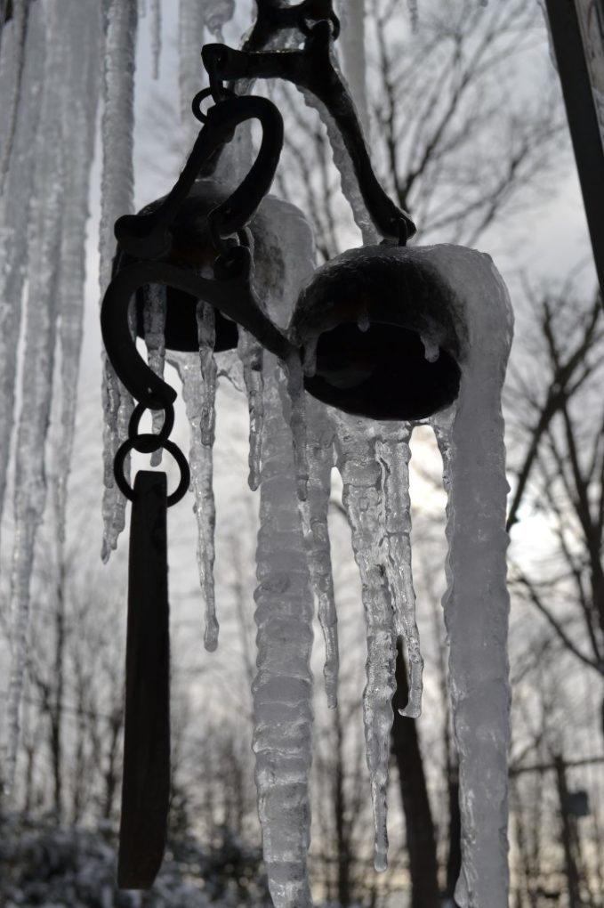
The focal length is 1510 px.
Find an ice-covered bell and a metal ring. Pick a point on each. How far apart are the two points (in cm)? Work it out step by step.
Ice-covered bell: at (380, 333), depth ≈ 63.2 cm
Metal ring: at (167, 448), depth ≈ 59.9 cm
Difference across the image ≈ 9.9 cm
Depth difference = 63.2 − 59.9 = 3.3 cm
Total distance = √(difference across the image² + depth difference²) = √(9.9² + 3.3²) = 10.4 cm
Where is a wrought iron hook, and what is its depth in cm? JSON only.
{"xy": [334, 100], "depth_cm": 66.2}
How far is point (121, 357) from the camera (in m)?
0.594
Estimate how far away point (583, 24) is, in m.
0.690
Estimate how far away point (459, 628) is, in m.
0.620
